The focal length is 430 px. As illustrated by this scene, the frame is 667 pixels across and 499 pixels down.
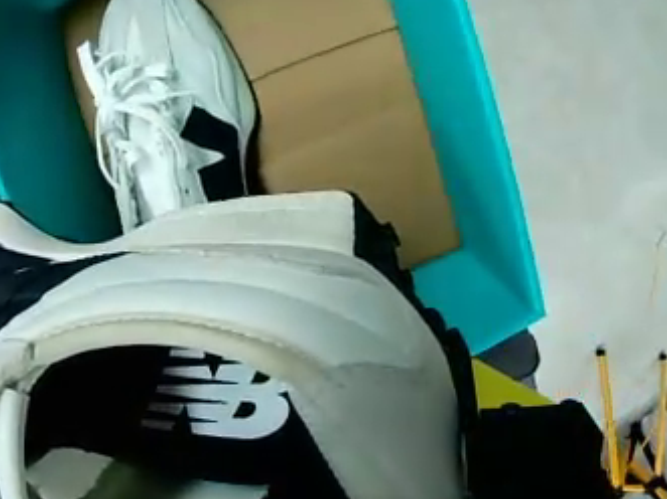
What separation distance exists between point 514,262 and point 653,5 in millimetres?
1440

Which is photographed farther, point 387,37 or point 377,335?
point 387,37

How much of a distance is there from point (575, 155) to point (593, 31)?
42.1 centimetres

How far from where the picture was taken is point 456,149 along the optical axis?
0.952 ft

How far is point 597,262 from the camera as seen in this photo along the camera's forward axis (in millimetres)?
1325

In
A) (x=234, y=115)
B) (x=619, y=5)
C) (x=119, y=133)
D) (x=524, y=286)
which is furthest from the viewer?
(x=619, y=5)

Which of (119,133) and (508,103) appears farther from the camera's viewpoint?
(508,103)

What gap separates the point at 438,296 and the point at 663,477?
2.101 m

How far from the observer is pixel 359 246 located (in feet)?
0.415

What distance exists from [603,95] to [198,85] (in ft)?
4.287

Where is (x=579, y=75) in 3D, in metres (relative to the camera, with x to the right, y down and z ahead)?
(0.734, -0.537, 1.057)

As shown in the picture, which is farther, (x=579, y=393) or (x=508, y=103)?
(x=579, y=393)

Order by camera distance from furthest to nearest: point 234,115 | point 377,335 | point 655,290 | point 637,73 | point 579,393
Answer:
1. point 579,393
2. point 655,290
3. point 637,73
4. point 234,115
5. point 377,335

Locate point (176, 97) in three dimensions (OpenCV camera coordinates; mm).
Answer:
(-106, -93, 250)

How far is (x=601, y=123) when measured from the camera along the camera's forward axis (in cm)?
112.2

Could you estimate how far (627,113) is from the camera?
1.111 meters

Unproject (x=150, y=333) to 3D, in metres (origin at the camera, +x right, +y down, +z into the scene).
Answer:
(-0.039, 0.018, 0.083)

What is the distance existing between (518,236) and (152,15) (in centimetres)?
28.4

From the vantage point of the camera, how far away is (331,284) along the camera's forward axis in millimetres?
91

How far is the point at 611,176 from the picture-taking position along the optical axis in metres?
1.196

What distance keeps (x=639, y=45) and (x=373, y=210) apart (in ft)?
4.348

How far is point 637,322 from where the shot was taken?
1.472m

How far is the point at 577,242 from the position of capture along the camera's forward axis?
1.283m
